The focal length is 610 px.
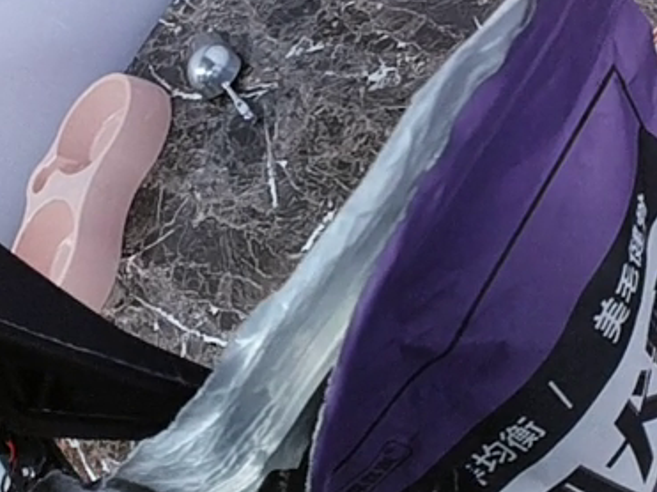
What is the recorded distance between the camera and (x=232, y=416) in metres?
0.096

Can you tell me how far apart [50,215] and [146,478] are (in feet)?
1.960

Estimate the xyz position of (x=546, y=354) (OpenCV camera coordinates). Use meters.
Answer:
(0.043, 0.023, 0.116)

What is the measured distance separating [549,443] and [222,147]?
0.496 meters

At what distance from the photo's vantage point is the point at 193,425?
0.100 metres

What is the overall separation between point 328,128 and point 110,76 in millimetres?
306

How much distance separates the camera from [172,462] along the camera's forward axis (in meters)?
0.104

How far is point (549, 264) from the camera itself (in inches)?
4.31

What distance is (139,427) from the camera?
0.129 m

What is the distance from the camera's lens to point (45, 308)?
0.110 meters

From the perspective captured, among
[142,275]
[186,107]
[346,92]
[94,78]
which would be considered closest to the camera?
[346,92]

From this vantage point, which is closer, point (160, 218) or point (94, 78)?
point (160, 218)

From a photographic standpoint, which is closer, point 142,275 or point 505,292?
point 505,292

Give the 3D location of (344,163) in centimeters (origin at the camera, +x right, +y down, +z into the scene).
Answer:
(1.3, -6.7, 48.8)

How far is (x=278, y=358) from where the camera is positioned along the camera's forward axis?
0.091 m

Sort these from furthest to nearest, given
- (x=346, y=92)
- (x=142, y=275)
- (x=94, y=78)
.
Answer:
(x=94, y=78) → (x=142, y=275) → (x=346, y=92)

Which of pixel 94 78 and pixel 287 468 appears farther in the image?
pixel 94 78

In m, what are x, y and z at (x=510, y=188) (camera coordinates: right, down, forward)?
(0.031, -0.010, 0.099)

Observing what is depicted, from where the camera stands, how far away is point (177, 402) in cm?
11.6

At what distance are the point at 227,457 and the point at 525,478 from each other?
6.8 cm

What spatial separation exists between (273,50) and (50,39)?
1.071 ft

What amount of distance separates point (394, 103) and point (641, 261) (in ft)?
1.241

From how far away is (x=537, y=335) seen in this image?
4.48 inches
